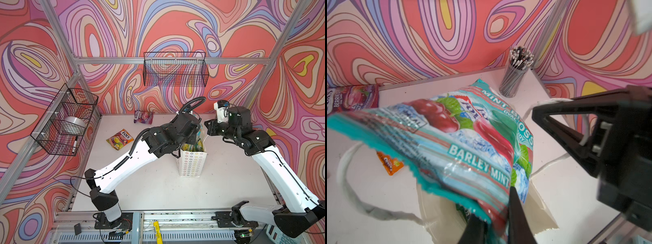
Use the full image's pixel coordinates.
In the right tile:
[request] In this image, is the spot at pixel (405, 72) over 48 in away from the camera? (yes/no)
[reply] No
[request] What's the camera-distance offset of the spot at pixel (422, 81) beyond the teal packet @ (454, 137)? A rough figure will do.
[reply] 20 in
[request] What is the depth value of the spot at pixel (562, 20)? A rough figure will do.
[reply] 23 in
[request] Depth-wise, which is further back, the spot at pixel (521, 31) or the spot at pixel (422, 153)?
[reply] The spot at pixel (521, 31)
